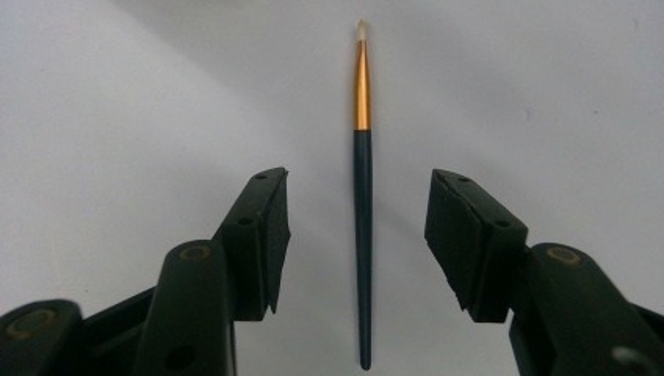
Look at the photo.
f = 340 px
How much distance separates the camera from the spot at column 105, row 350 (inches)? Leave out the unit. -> 2.4
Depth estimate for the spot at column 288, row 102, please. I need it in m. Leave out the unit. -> 0.146
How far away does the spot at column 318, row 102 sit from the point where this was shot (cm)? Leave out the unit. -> 14.6
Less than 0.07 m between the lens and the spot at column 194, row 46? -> nope
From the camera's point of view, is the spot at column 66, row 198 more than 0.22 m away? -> nope
